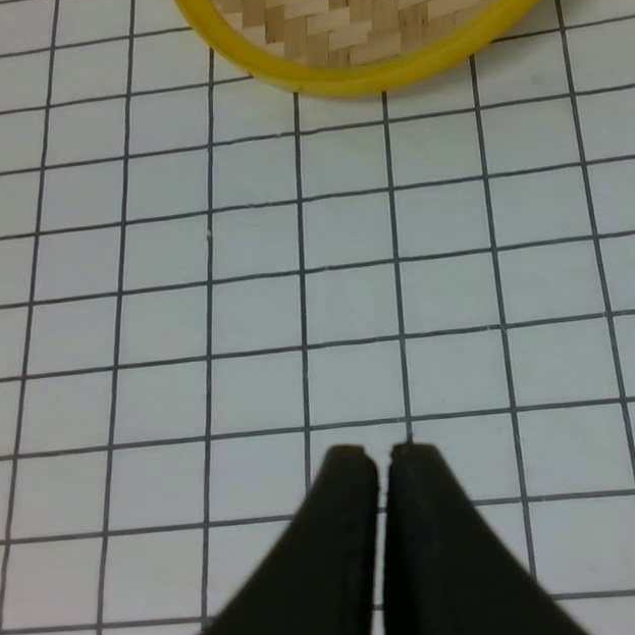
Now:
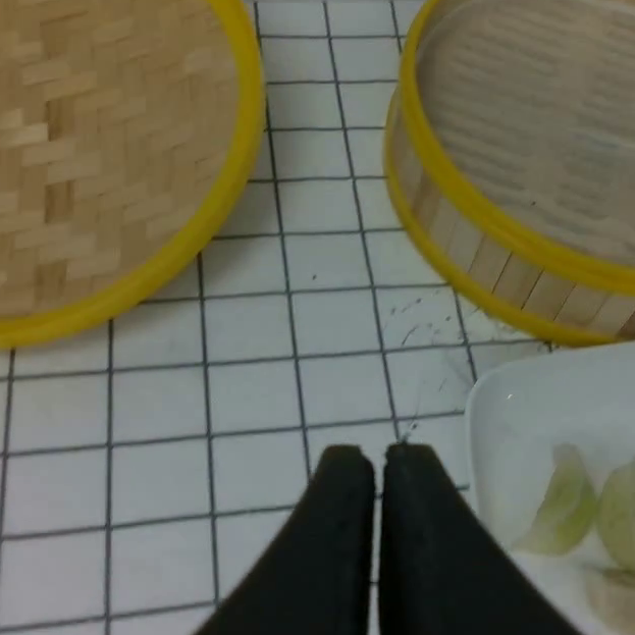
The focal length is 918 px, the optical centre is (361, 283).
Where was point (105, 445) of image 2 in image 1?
[481, 177]
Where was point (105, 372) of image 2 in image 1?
[473, 109]
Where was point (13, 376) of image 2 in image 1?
[388, 119]
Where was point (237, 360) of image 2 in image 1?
[607, 87]
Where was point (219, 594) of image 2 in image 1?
[610, 310]
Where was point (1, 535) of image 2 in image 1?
[398, 257]
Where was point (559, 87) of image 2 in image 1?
out of view
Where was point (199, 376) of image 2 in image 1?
[567, 106]
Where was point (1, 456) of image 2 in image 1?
[387, 190]
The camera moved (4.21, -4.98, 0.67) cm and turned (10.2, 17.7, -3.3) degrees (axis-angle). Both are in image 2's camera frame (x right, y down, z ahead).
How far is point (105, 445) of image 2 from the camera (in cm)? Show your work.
In image 1: (481, 177)
Lens distortion: small
Without the rotation = (481, 177) rotated by (-10.2, -17.7, 3.3) degrees = (196, 341)
Shift in y = 341 − 445 = -104 px
Pixels from centre = 341 − 283 = 58 px
Depth = (focal length × move down − pixels from centre × move ahead) / shift = (918 × (-4.98) − 58 × 0.67) / (-104) = (-4571.64 − 38.86) / (-104) = -4610.5 / (-104) = 44.3 cm
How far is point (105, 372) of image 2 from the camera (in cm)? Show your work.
In image 1: (473, 109)
Lens distortion: small
Without the rotation = (473, 109) rotated by (-10.2, -17.7, 3.3) degrees = (192, 273)
Shift in y = 273 − 372 = -99 px
Pixels from centre = 273 − 283 = -10 px
Depth = (focal length × move down − pixels from centre × move ahead) / shift = (918 × (-4.98) − (-10) × 0.67) / (-99) = (-4571.64 − (-6.7)) / (-99) = -4564.94 / (-99) = 46.1 cm
